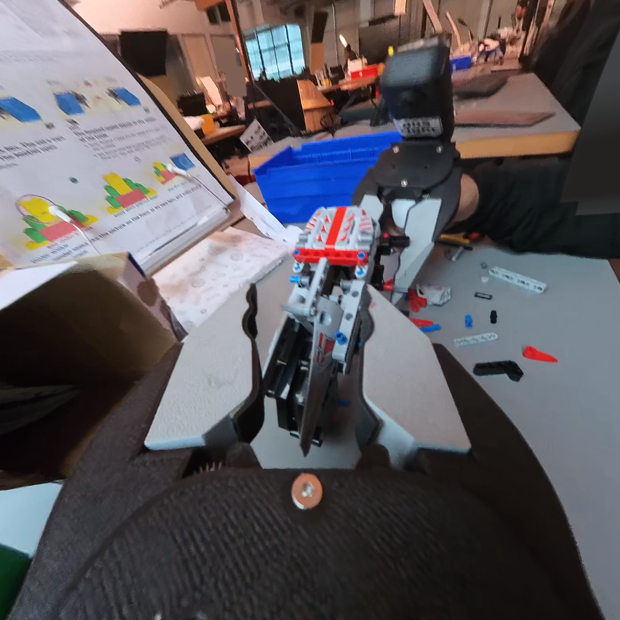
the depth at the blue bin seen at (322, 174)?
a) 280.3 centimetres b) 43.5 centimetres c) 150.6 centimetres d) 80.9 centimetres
b)
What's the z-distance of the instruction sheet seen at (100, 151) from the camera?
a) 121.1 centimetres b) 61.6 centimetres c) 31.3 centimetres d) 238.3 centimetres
c)
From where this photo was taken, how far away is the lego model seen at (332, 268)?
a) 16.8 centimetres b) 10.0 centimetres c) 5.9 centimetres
a)
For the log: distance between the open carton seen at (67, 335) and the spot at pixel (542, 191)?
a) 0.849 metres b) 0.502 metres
b)
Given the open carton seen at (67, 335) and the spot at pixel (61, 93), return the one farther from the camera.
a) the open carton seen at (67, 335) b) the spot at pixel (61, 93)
b)
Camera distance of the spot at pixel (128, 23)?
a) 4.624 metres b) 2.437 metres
a)
